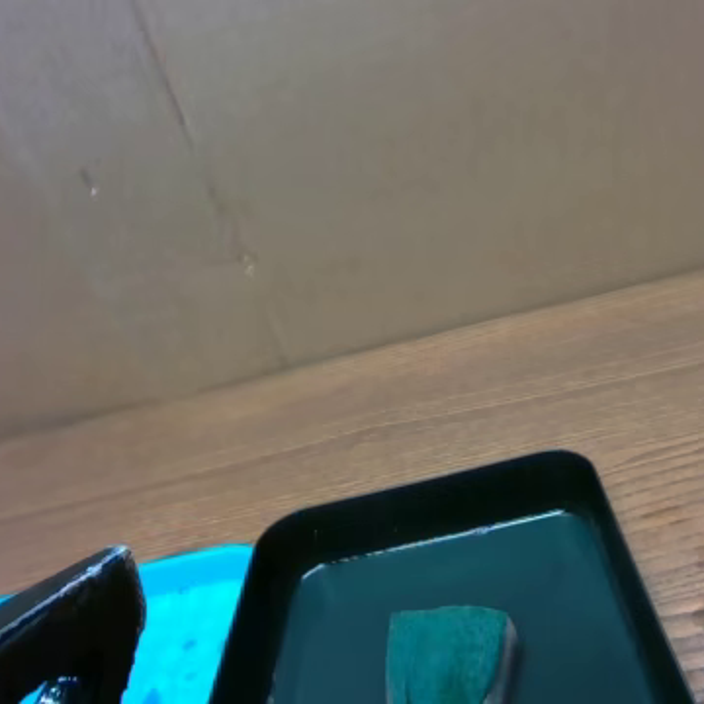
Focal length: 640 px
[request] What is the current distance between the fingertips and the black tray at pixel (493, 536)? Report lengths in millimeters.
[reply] around 272 millimeters
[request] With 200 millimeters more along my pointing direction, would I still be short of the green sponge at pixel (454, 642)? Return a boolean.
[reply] false
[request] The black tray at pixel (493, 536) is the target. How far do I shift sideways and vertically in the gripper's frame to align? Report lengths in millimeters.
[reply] right by 27 millimeters, down by 172 millimeters
